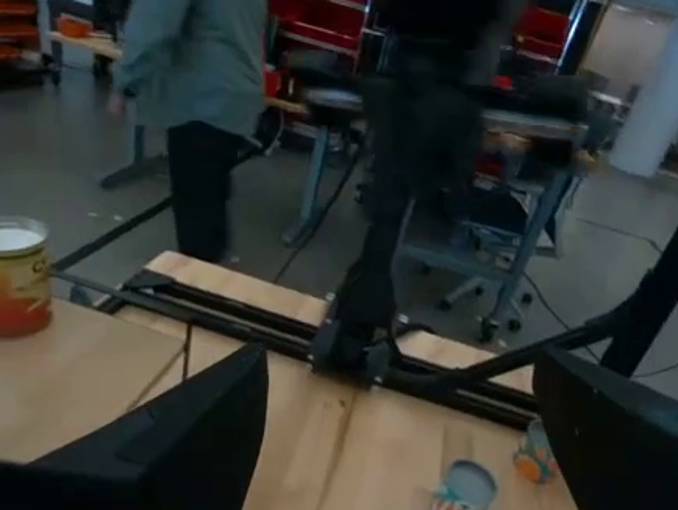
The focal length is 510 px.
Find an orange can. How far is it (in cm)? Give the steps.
Pixel: (3, 240)
Opposite edges: (3, 218), (14, 335)
Size in the image = √((14 − 3)² + (335 − 218)²) = 118 px
Actual size ≈ 11.1 cm
Distance from the camera = focal length × actual size ÷ size in the image = 510 × 11.1 ÷ 118 = 48.0 cm
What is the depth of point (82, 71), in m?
5.12
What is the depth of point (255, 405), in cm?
9.5
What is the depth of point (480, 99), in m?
0.29
